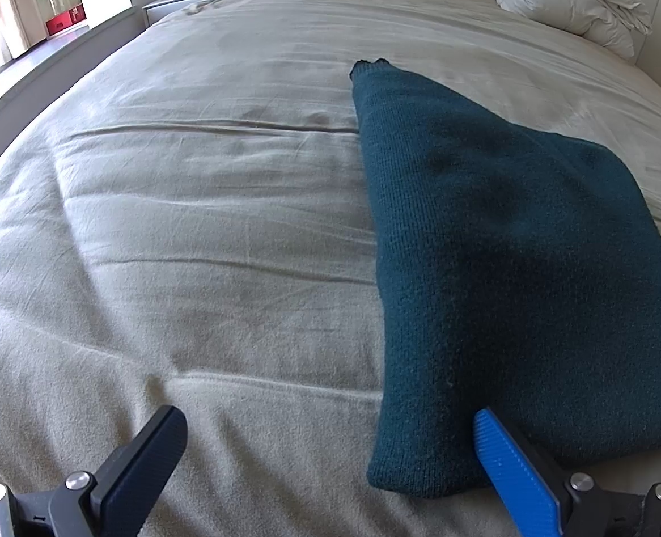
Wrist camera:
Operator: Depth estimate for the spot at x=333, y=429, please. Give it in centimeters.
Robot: around 13.4cm
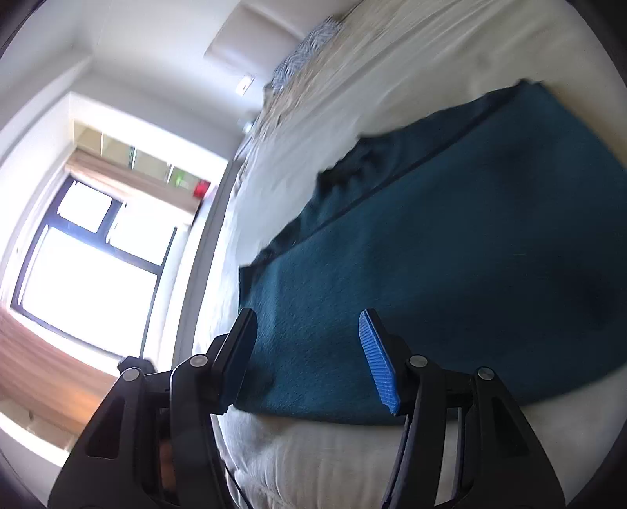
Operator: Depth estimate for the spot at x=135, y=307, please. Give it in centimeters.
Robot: around 208.5cm
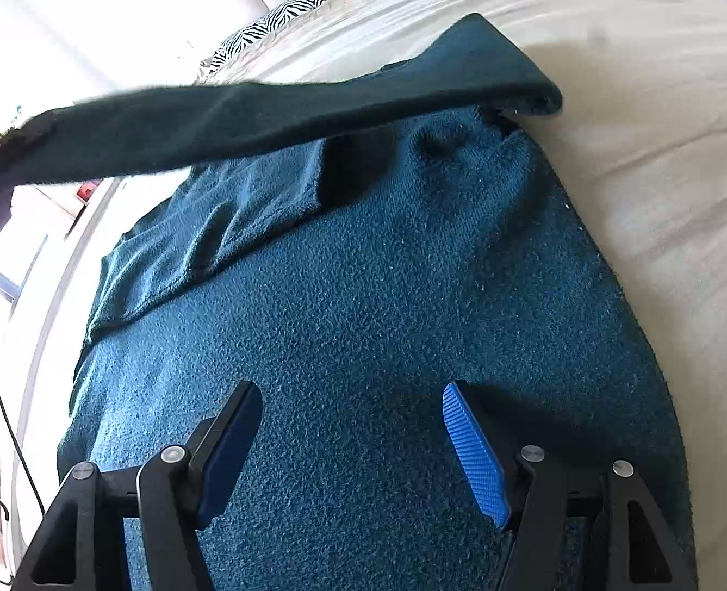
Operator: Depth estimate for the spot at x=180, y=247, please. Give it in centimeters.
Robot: around 29.6cm
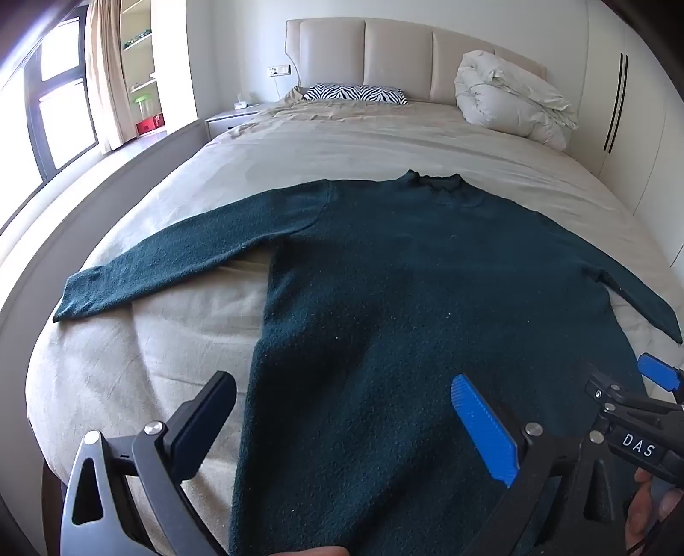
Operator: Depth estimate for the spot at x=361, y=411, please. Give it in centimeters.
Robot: around 17.8cm
